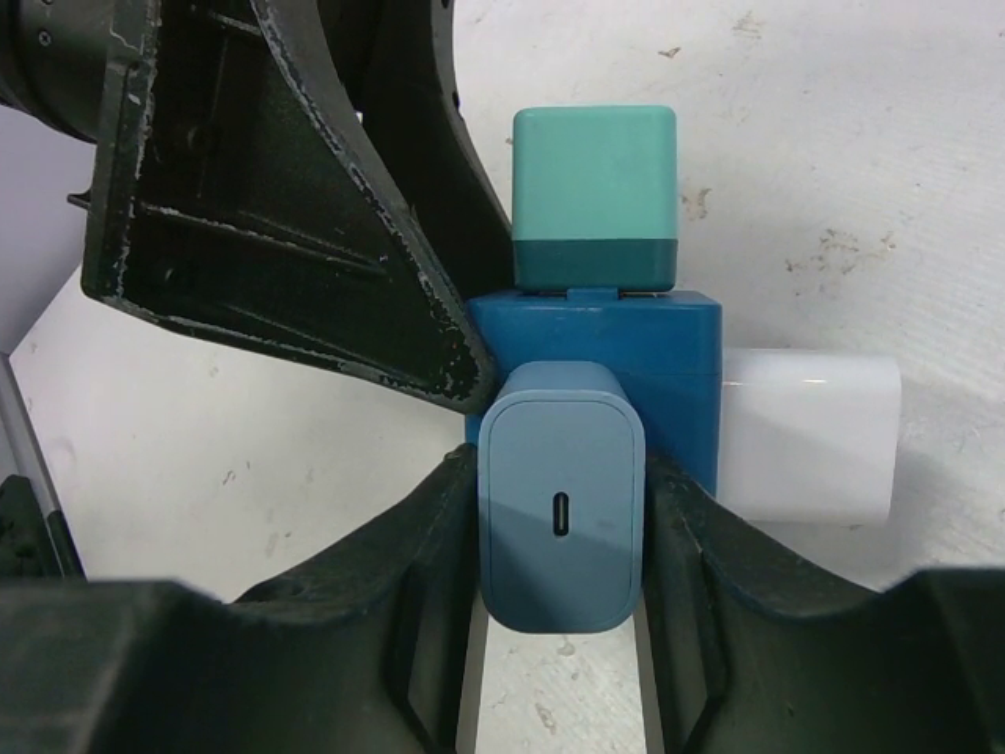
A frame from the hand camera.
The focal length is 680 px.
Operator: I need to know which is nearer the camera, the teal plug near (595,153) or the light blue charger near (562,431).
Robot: The light blue charger
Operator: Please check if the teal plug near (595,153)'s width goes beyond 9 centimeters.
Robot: No
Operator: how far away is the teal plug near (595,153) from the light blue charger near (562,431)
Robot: Approximately 8.2 centimeters
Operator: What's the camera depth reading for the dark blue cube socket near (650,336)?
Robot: Approximately 15.1 centimeters
